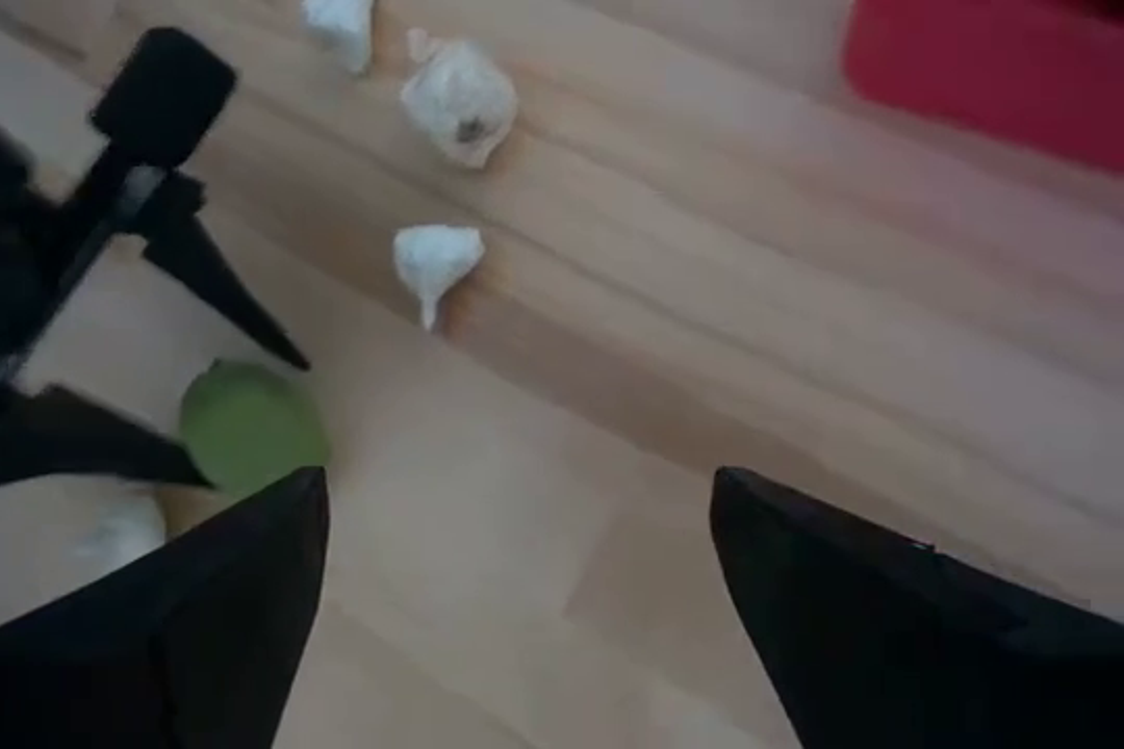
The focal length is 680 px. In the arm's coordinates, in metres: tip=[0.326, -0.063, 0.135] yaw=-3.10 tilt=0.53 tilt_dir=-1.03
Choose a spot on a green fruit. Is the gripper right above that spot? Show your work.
Green fruit: pixel (252, 427)
Going straight down, the gripper lands at: (601, 468)
Gap right in the picture ~ -0.124 m
Gap up in the picture ~ 0.014 m
Picture right, in the arm's axes = (cos(yaw), sin(yaw)) = (cos(-3.10), sin(-3.10)) = (-0.999, -0.042)
Picture up, in the arm's axes = (-sin(yaw), cos(yaw)) = (0.042, -0.999)
Move = gap right * picture right + gap up * picture up = -0.124 * (-0.999, -0.042) + 0.014 * (0.042, -0.999) = (0.124, -0.009) m
New position = tip + move = (0.326, -0.063) + (0.124, -0.009) = (0.450, -0.072) m
Distance to move = sqrt(0.124**2 + (-0.009)**2) = 0.124 m
Lined up (within 0.02 m)? 0.124 >= 0.02, so no
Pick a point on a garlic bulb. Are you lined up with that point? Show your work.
Garlic bulb: pixel (438, 250)
Going straight down, the gripper lands at: (601, 468)
Gap right in the picture ~ -0.054 m
Gap up in the picture ~ 0.077 m
Picture right, in the arm's axes = (cos(yaw), sin(yaw)) = (cos(-3.10), sin(-3.10)) = (-0.999, -0.042)
Picture up, in the arm's axes = (-sin(yaw), cos(yaw)) = (0.042, -0.999)
Move = gap right * picture right + gap up * picture up = -0.054 * (-0.999, -0.042) + 0.077 * (0.042, -0.999) = (0.057, -0.075) m
New position = tip + move = (0.326, -0.063) + (0.057, -0.075) = (0.383, -0.138) m
Distance to move = sqrt(0.057**2 + (-0.075)**2) = 0.094 m
Lined up (within 0.02 m)? 0.094 >= 0.02, so no
